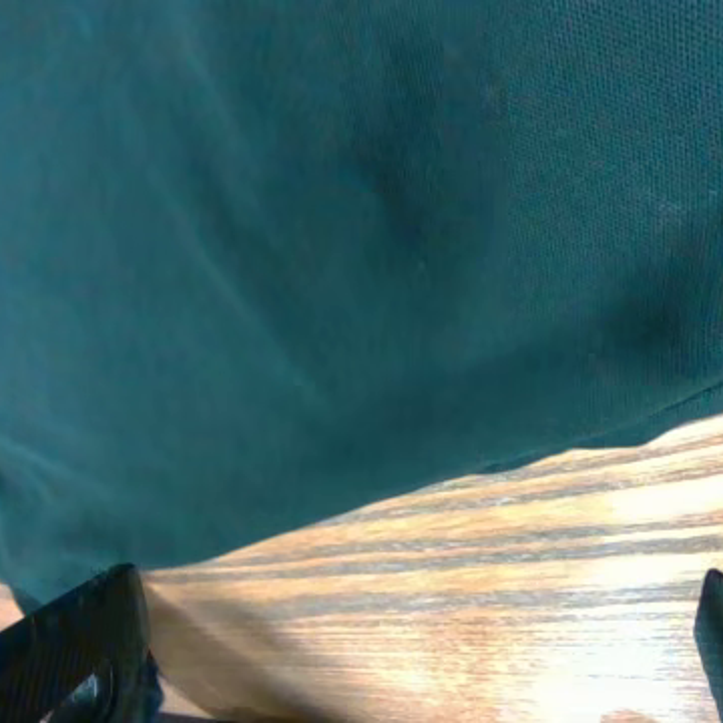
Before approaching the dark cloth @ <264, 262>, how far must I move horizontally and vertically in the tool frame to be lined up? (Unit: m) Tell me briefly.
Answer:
Shift 0.048 m to the left and 0.022 m up.
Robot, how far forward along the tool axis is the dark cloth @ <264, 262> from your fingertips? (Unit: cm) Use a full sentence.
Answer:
The approach depth from the fingertips to the dark cloth @ <264, 262> is about 10.1 cm.
